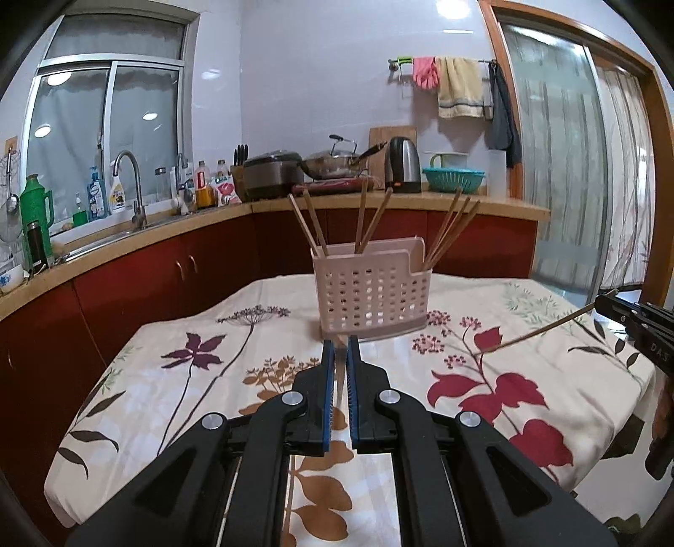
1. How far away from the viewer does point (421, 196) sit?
80.8 cm.
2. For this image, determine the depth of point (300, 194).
Somewhere near 105.7 cm.
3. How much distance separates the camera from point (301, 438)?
I'd estimate 6.5 cm.
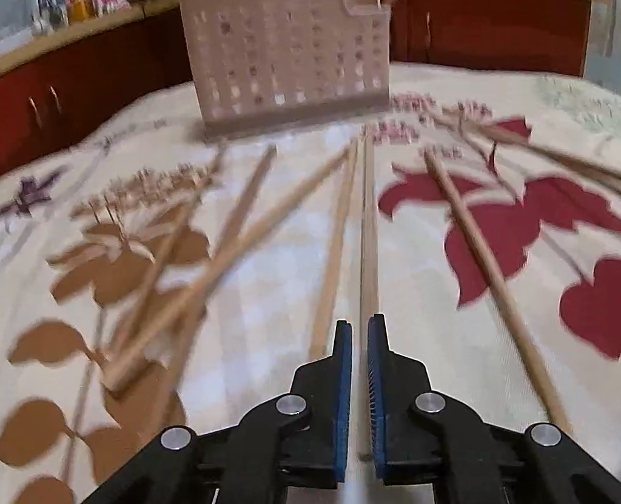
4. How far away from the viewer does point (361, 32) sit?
28.6 cm.
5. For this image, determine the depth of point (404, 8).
Somewhere near 60.9 cm.
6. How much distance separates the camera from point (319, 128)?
I'd estimate 32.6 cm.
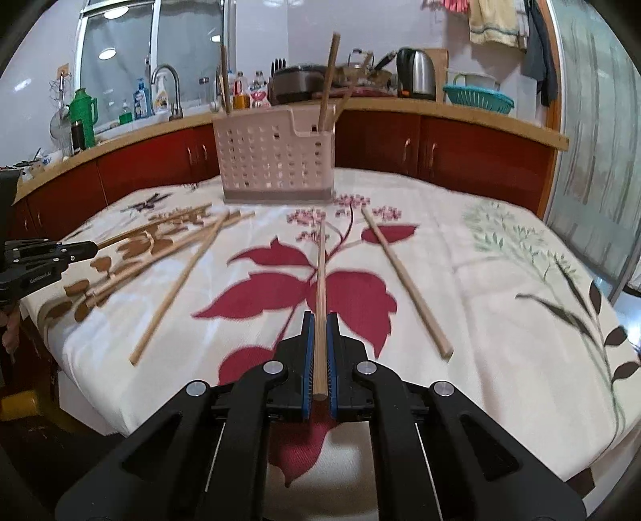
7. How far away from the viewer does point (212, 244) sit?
27.3 cm.
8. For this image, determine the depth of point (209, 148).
Somewhere near 86.1 cm.
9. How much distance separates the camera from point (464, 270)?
I'd estimate 21.7 cm.
